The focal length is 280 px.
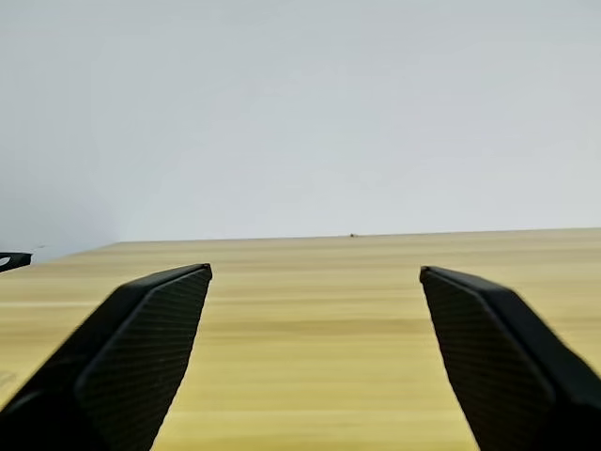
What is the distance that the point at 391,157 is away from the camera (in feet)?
2.063

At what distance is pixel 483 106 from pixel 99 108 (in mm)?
825

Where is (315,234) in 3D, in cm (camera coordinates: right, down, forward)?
(2.4, -2.2, 68.5)

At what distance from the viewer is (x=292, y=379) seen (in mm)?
234

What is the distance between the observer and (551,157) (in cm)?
61.4

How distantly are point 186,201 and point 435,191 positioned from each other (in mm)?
578

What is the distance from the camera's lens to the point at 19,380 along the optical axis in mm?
243

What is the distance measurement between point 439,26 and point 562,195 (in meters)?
0.453

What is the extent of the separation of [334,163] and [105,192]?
0.546m

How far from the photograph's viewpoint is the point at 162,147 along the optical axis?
642 mm

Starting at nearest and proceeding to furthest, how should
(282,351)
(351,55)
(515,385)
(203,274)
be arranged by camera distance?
(515,385) < (203,274) < (282,351) < (351,55)

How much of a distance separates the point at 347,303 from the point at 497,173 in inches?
20.23

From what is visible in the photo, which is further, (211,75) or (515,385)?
(211,75)

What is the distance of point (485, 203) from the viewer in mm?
648

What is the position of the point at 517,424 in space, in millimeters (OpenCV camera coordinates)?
(41, 35, 54)

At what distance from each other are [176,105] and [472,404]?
0.716 m

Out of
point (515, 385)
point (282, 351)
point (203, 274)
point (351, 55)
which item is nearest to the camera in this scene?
point (515, 385)

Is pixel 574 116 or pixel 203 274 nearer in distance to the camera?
pixel 203 274

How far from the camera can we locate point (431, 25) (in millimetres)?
559

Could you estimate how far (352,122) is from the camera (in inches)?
24.15

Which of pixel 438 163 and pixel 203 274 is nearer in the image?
pixel 203 274

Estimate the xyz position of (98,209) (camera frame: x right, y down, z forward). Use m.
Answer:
(-0.503, -0.082, 0.693)

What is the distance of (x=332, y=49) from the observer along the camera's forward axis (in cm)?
57.4
